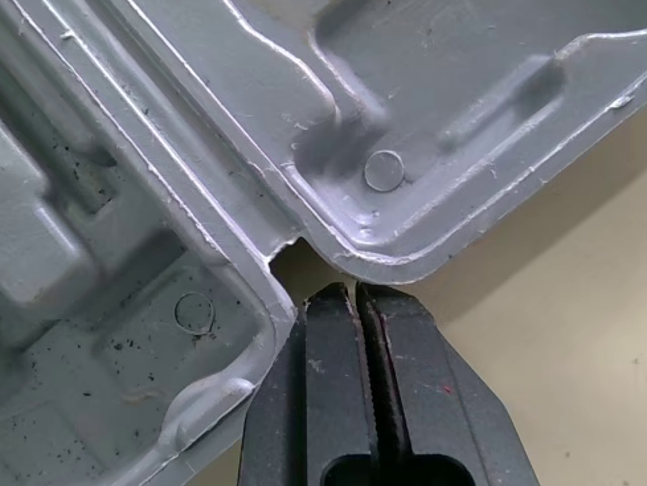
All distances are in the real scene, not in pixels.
The segment joining the point at [491, 416] and the point at [610, 356] has a length of 5.2 centimetres.
The z-distance from the camera to the point at [353, 106] is 9.9 centimetres.
The z-distance from the camera to the point at [139, 265] is 9.7 centimetres.
Looking through the camera, the point at [23, 375] is about 10.0 centimetres away.
The point at [139, 265] and the point at [471, 314] are 6.5 centimetres apart.
By my estimate, the point at [610, 356] is 10.2 centimetres from the camera.
From the viewpoint of this photo, the point at [471, 314] is 10.3 centimetres away.
Compared with the point at [491, 416], the point at [299, 70] is farther from the lens by 3.0 centimetres.
